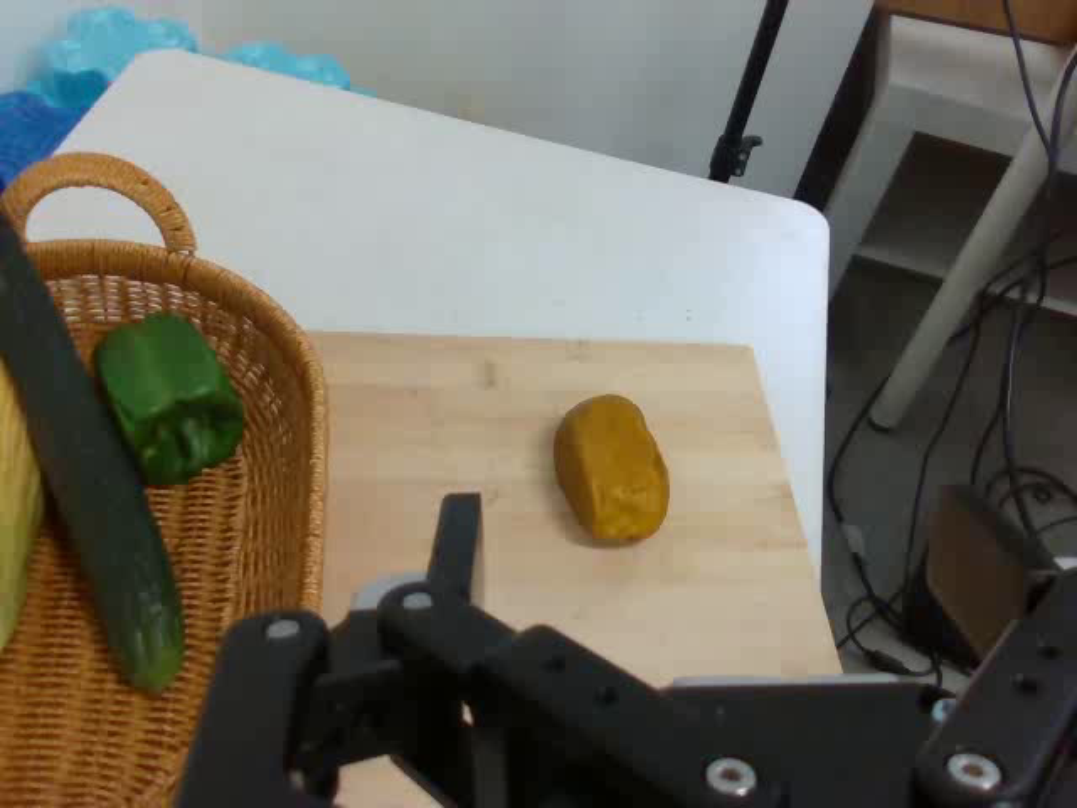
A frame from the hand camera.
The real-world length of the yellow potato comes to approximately 8.7 centimeters.
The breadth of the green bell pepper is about 5.8 centimeters.
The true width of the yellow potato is 6.2 centimeters.
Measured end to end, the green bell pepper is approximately 8.8 centimeters.
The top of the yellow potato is 6.3 centimeters above the work surface.
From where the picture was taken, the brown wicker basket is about 55.7 centimeters away.
